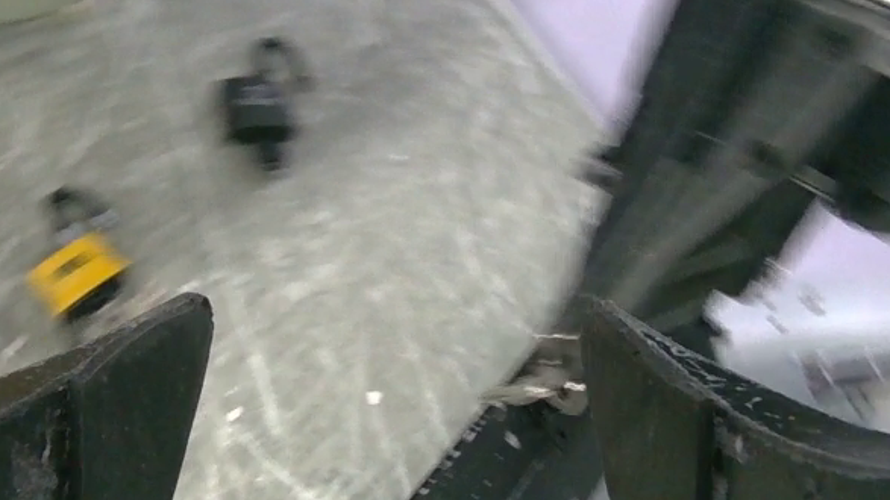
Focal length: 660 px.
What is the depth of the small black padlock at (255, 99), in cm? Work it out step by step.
True size ≈ 5.6 cm
Opposite edges: (222, 89), (291, 110)
Size in the image = √((291 - 222)² + (110 - 89)²) = 72 px
Distance from the camera = focal length · true size / size in the image = 660 · 5.6 / 72 = 51.3 cm
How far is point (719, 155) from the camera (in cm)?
18.6
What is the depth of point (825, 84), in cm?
17.4
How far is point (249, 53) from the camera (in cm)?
56.3
